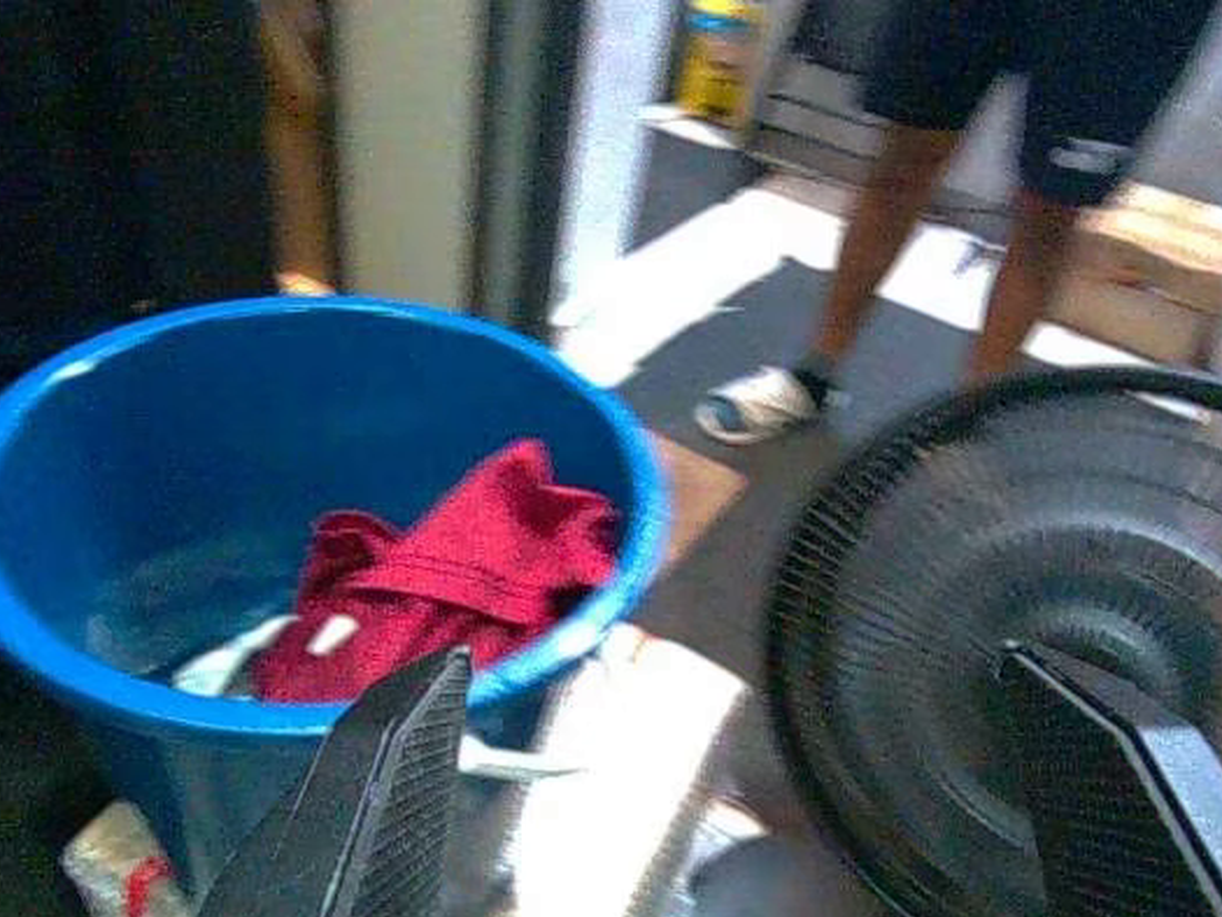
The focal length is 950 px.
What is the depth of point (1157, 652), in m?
0.450
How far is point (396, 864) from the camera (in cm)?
8.5
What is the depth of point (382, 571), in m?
0.471
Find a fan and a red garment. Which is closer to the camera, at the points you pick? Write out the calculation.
Fan: at (1169, 529), depth: about 43.7 cm
Red garment: at (510, 548), depth: about 49.2 cm
Depths: 43.7 < 49.2
Closer: fan
